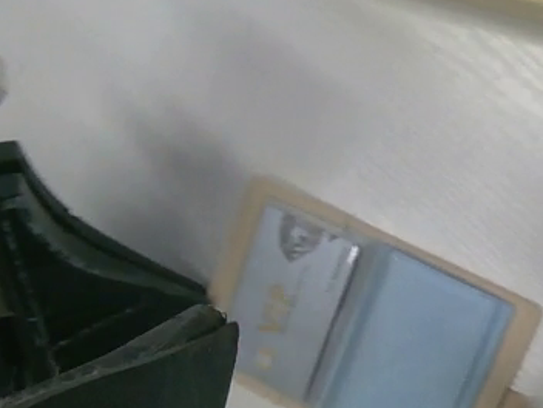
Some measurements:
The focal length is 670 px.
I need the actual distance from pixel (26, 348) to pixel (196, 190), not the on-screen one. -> approximately 11.8 cm
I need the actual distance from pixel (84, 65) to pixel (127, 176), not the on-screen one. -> approximately 7.1 cm
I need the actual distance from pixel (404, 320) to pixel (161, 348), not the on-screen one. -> approximately 21.3 cm
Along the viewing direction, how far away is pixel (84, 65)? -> approximately 41.3 cm
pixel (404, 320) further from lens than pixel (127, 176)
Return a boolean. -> false
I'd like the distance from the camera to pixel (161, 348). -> approximately 11.7 cm
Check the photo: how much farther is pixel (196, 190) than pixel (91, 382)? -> approximately 27.4 cm
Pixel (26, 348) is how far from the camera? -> approximately 30.1 cm
